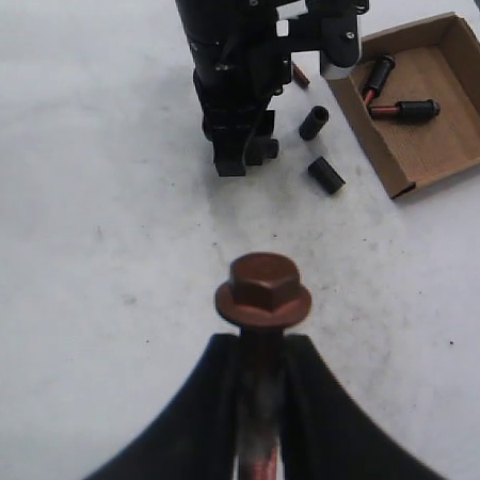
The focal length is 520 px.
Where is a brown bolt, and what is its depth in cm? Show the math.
Location: (264, 298)
Endpoints: (217, 291), (307, 291)
Apparent size = 307 - 217 = 90 px
Real size: about 1.9 cm
Distance = focal length * real size / apparent size = 520 * 1.9 / 90 = 11.0 cm
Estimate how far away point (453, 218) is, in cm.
51.0
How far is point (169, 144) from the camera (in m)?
0.455
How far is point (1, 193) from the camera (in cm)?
40.6
